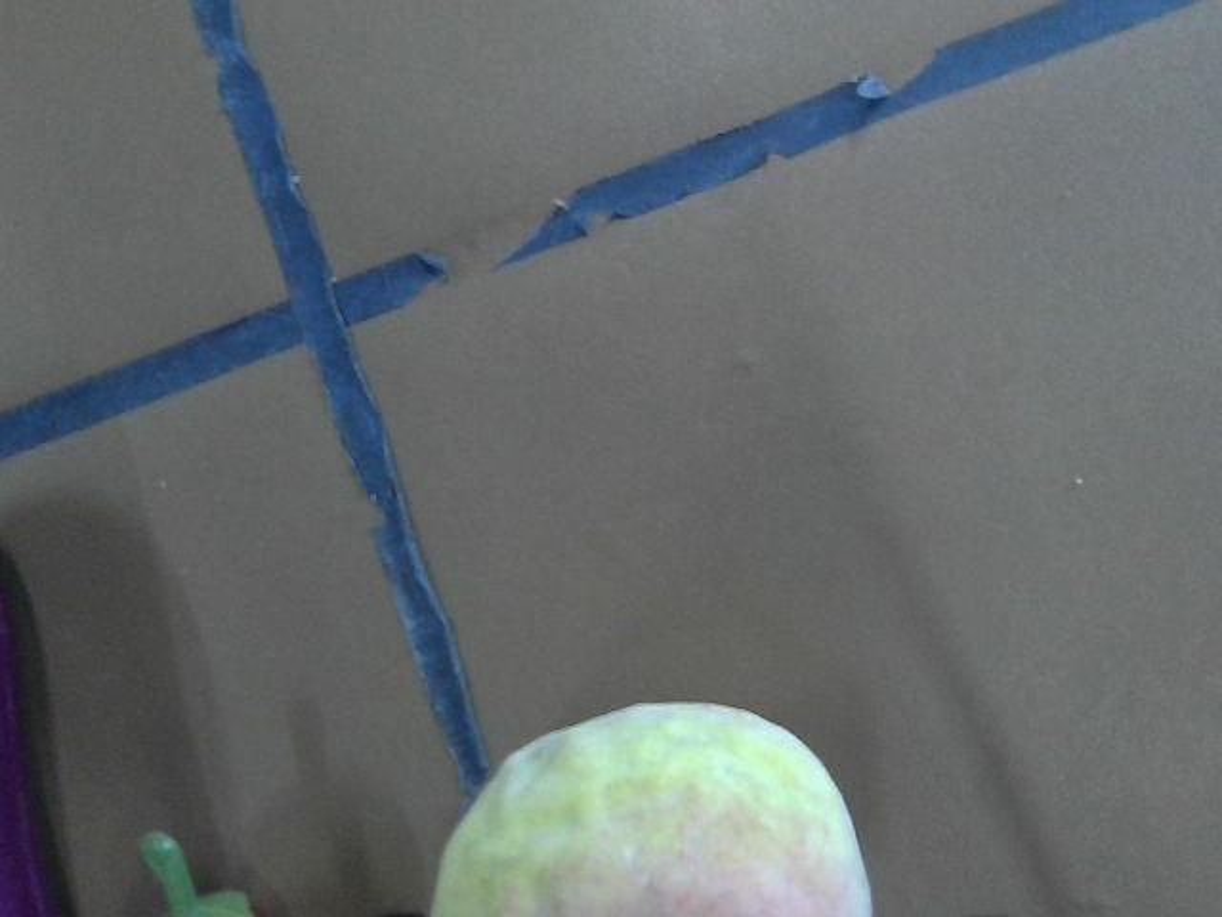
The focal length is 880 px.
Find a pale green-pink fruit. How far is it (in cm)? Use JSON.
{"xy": [652, 810], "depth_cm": 13.7}
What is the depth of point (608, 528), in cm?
18.3
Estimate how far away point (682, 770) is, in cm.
14.2
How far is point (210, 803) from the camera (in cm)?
18.8
